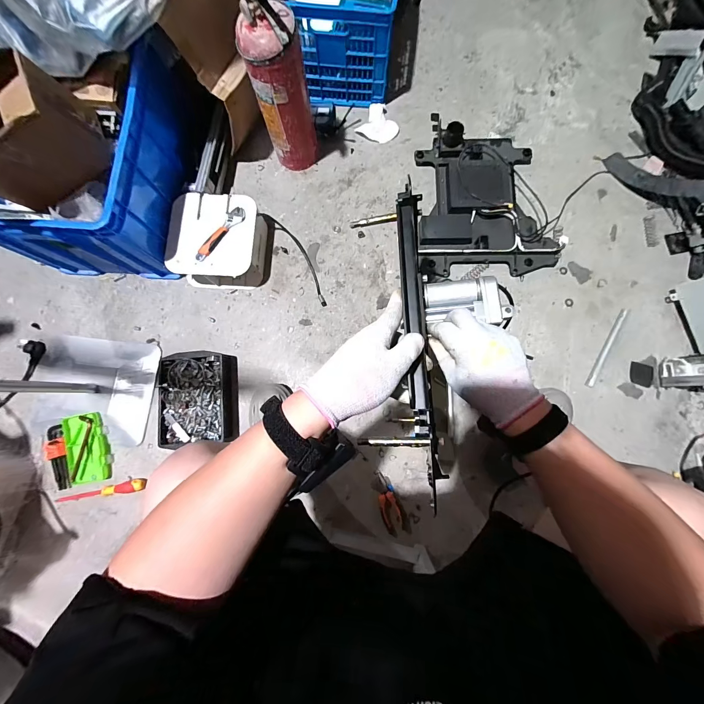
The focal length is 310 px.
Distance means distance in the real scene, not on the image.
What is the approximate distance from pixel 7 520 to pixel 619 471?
1.321 meters

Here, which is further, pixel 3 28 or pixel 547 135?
pixel 547 135

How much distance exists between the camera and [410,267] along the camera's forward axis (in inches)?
14.64

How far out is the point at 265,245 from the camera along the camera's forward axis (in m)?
0.947

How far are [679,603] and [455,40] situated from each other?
1.461m

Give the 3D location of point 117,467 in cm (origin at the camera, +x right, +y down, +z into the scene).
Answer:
(-66.4, 32.5, 87.4)

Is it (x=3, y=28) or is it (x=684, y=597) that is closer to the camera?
(x=684, y=597)

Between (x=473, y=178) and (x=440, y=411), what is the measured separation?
0.687 metres

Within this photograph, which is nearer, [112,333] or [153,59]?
[153,59]

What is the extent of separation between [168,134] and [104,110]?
132 millimetres

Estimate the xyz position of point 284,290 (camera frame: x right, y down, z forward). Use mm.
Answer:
(-206, -187, 933)

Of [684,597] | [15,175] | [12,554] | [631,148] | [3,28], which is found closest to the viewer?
[684,597]

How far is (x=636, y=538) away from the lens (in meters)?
0.281

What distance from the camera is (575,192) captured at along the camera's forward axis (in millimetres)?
941

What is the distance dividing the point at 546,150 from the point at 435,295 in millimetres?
916

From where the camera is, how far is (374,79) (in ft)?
2.970

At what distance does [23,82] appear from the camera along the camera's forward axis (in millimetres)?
586

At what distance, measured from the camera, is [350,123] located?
0.985 metres

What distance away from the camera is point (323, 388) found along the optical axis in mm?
285

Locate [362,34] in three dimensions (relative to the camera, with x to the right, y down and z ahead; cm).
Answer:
(2.7, -85.5, 81.5)

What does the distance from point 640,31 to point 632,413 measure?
1.221 m

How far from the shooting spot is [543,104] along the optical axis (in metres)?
0.973

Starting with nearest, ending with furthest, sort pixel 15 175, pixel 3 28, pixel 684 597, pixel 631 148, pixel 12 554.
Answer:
pixel 684 597
pixel 3 28
pixel 15 175
pixel 12 554
pixel 631 148
